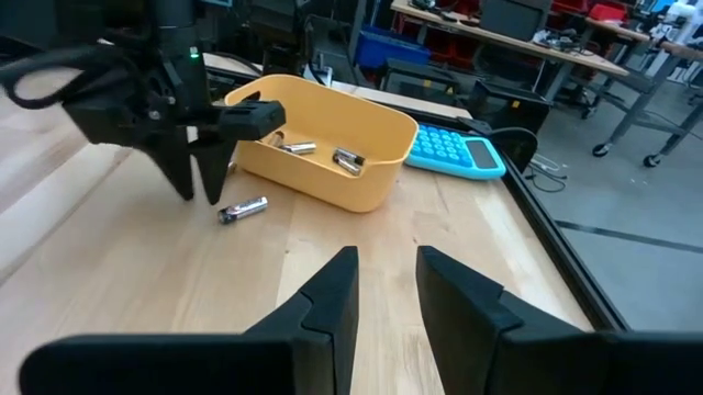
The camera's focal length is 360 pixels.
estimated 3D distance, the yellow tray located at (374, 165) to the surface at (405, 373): 18.7 cm
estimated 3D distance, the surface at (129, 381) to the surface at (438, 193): 45.6 cm
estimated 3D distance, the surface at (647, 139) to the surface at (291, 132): 485.5 cm
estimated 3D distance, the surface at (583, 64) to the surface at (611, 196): 105.4 cm
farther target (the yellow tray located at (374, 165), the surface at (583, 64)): The surface at (583, 64)
